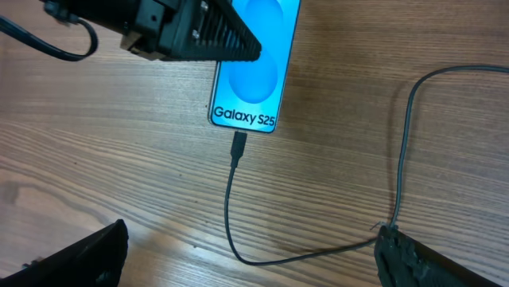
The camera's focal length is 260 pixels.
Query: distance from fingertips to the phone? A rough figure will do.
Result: The phone is 17 centimeters away.
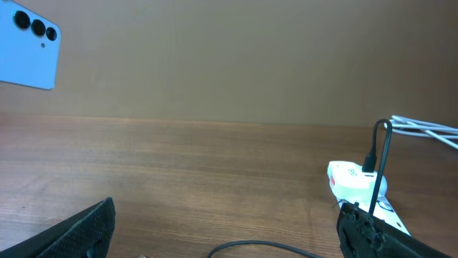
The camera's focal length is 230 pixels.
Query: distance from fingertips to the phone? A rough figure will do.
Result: The phone is 25 centimeters away.
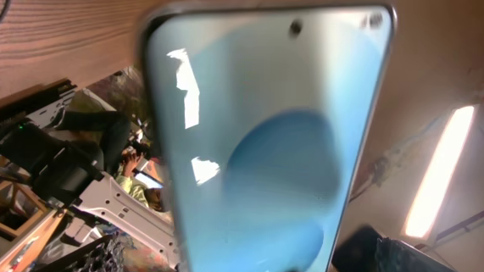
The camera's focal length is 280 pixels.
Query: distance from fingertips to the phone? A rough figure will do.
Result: The phone is 6 centimeters away.
